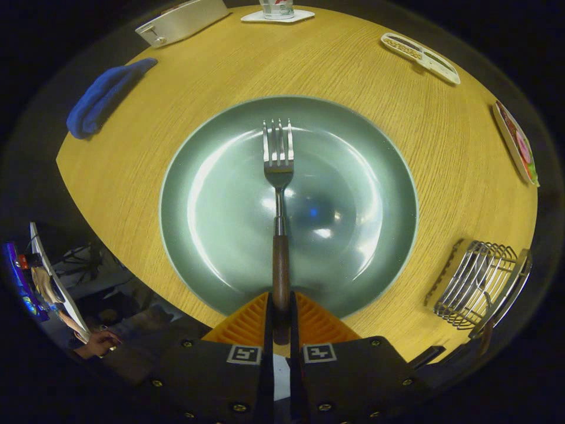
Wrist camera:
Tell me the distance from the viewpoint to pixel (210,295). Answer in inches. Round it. 5 in
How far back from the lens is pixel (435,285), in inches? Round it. 5 in
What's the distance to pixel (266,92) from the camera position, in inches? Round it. 6 in
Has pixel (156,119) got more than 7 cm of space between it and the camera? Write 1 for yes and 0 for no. 1
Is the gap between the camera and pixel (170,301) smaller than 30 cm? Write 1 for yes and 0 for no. 1
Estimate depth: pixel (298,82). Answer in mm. 156 mm
